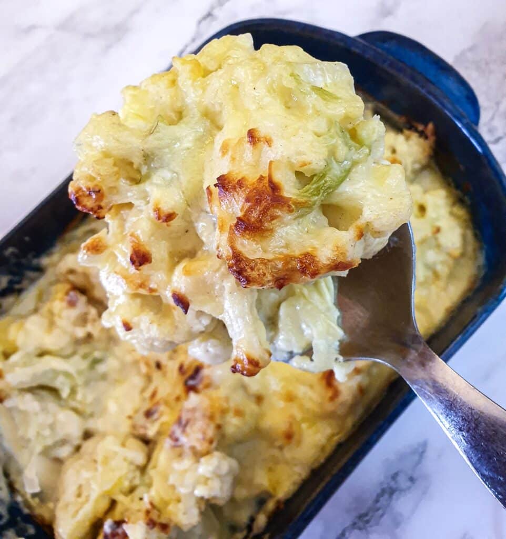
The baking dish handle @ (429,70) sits 0.529 meters from the camera.
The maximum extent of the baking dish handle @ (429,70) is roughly 0.080 meters.
